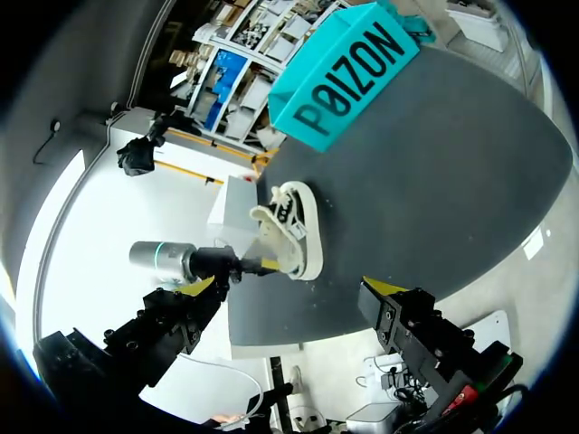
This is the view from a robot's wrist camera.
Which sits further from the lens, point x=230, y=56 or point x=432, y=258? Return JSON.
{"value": "point x=230, y=56"}
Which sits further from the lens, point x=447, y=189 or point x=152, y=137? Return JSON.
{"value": "point x=152, y=137"}
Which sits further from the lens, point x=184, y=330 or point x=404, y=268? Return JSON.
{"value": "point x=404, y=268"}
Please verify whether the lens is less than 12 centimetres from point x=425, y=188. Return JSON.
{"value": false}
